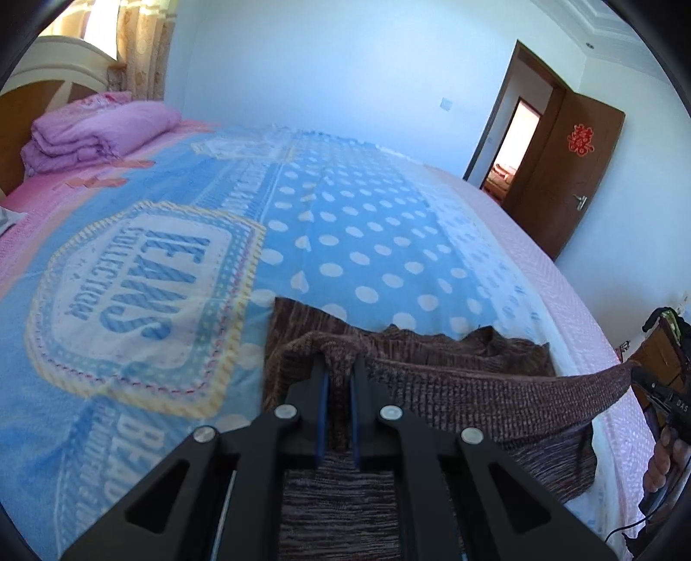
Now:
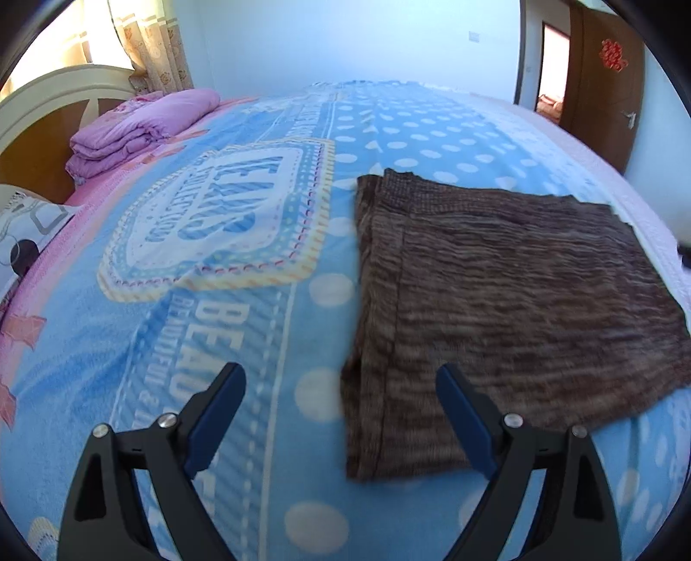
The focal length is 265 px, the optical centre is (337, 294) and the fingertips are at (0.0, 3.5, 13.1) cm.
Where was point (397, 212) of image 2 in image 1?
[298, 366]
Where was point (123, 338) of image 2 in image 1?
[55, 426]
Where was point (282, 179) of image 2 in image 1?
[205, 273]
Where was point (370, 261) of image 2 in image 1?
[269, 414]
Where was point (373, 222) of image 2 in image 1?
[278, 366]
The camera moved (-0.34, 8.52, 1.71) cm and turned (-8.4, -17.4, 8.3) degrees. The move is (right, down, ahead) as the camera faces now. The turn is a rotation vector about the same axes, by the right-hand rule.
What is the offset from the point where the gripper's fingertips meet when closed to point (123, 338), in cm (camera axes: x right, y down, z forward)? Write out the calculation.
Same point in image 1: (55, 426)
Lens distortion: too large to triangulate
Depth ≈ 15.8 cm
Right of the camera ≈ -17.1 cm
Down from the camera ≈ 3.5 cm
From the fingertips = (right, down, depth) − fingertips = (-17.1, 3.5, 15.8) − (0.0, 3.5, 13.1) = (-17.1, 0.0, 2.7) cm
Between the fingers? no
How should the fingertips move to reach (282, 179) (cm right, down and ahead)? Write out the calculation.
Same point in image 1: (205, 273)
Lens distortion: too large to triangulate
Depth ≈ 28.2 cm
Right of the camera ≈ -6.4 cm
Down from the camera ≈ -13.3 cm
From the fingertips = (right, down, depth) − fingertips = (-6.4, -13.3, 28.2) − (0.0, 3.5, 13.1) = (-6.4, -16.8, 15.1) cm
Between the fingers? no
